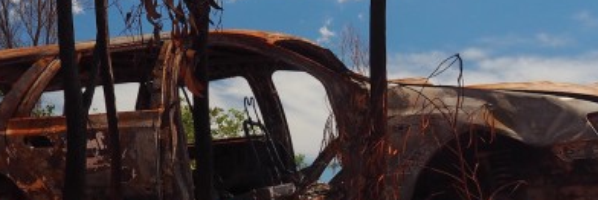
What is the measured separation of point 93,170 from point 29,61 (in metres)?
1.22

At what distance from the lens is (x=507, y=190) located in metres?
7.09

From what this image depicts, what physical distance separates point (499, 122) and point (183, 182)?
204 centimetres

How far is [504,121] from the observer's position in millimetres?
6843

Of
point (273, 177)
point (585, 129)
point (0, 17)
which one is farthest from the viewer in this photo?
point (0, 17)

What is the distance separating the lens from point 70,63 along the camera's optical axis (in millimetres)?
6883

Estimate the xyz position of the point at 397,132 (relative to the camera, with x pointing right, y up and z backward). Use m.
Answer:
(0.60, -0.19, -6.80)

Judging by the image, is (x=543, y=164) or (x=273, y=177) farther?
(x=273, y=177)

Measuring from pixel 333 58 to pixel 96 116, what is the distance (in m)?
1.65

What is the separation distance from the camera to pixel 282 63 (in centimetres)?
771

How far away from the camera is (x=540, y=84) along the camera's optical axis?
7467 millimetres

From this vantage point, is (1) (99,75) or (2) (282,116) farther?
(2) (282,116)

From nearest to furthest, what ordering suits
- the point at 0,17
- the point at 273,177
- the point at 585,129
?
the point at 585,129 → the point at 273,177 → the point at 0,17

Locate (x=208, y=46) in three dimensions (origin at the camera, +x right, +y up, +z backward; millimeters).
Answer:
(-576, 338, -6883)

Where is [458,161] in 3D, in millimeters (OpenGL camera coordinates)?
(983, -377, -6937)

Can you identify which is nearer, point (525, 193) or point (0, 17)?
point (525, 193)

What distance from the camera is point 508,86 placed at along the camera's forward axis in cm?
732

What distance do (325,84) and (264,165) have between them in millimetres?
1772

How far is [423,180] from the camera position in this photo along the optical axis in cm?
701

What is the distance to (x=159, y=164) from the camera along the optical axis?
704cm

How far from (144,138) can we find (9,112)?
1.11m

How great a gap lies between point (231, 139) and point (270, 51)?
5.92ft

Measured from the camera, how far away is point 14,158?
737 cm
